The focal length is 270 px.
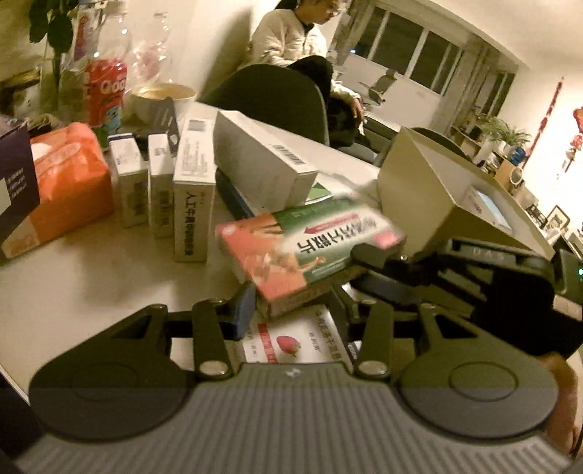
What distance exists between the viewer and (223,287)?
0.699 feet

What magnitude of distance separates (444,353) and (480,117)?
16.848 feet

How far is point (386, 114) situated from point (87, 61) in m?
4.617

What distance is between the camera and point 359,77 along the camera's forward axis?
3916 mm

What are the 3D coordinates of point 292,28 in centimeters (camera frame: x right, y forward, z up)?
(0.2, 94.3, 85.1)

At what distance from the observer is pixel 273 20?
90.0 centimetres

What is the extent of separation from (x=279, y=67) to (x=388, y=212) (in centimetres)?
70.8

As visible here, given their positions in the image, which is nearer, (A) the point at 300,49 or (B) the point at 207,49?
(B) the point at 207,49

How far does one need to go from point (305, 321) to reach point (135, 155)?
0.660ft

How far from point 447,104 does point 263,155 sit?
4974mm

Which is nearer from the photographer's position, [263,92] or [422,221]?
[422,221]

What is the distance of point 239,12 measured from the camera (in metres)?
0.864

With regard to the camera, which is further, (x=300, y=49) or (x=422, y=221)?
(x=300, y=49)

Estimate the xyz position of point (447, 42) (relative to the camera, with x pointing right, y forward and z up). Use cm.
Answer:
(268.4, 331.2, 319.8)

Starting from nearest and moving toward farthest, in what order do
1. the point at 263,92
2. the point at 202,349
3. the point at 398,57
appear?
1. the point at 202,349
2. the point at 263,92
3. the point at 398,57

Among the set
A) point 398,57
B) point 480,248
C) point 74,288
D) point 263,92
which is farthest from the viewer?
point 398,57

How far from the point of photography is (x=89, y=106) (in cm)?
23.5

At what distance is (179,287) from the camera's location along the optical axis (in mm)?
199

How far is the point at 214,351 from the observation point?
0.070 m

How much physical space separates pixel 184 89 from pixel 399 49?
15.429ft

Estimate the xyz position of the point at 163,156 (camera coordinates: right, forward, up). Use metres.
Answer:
(-0.108, 0.207, 0.060)

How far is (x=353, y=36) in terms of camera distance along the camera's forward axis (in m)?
3.564

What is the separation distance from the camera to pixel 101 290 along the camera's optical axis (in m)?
0.168
